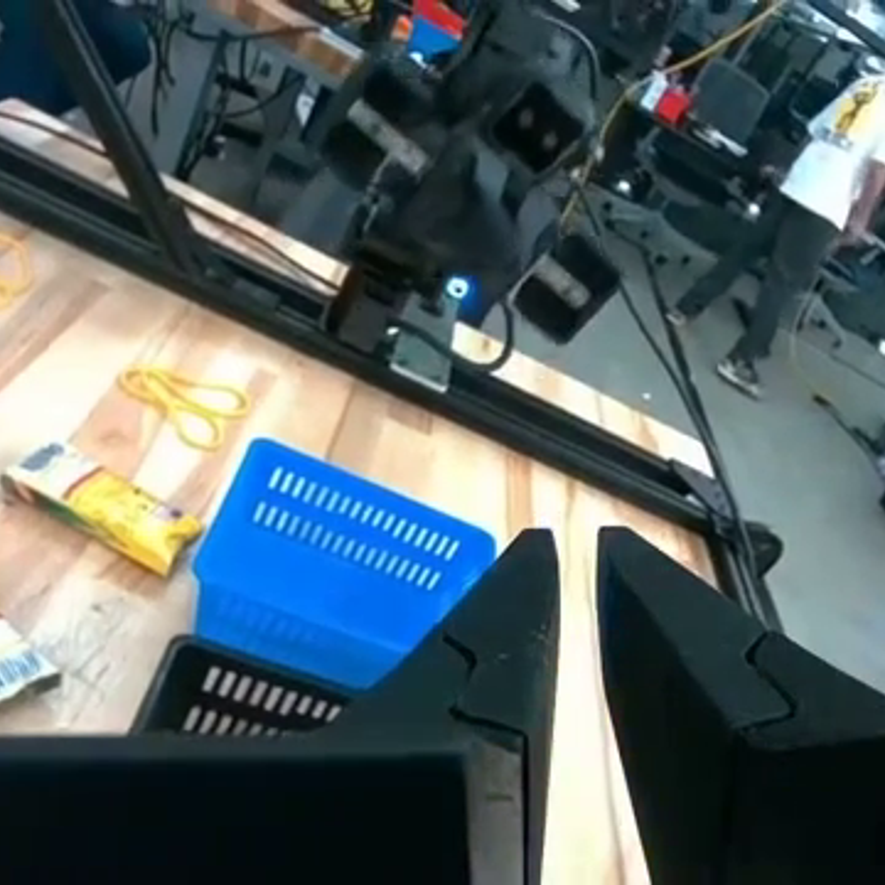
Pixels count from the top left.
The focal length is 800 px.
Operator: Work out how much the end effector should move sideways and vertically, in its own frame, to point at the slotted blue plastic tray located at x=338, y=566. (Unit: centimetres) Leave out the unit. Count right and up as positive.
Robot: (-11.8, -18.5)
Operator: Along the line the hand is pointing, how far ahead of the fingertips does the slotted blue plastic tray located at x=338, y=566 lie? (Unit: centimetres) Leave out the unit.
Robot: 32.3
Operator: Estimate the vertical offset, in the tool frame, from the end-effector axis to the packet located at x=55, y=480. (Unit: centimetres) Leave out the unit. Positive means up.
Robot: -10.7
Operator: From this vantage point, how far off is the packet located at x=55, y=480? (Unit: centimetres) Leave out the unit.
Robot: 40.1
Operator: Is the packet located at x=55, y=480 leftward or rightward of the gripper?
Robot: left
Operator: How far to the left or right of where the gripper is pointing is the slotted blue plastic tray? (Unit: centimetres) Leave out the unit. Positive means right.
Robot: -11.8
